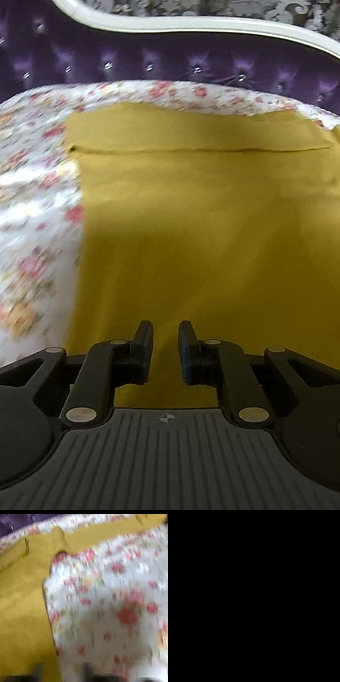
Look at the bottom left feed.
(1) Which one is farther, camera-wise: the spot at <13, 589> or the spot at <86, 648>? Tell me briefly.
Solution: The spot at <13, 589> sits farther back.
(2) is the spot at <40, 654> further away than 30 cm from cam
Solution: no
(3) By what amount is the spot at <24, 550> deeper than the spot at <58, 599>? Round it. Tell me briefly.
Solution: 14 cm more distance.
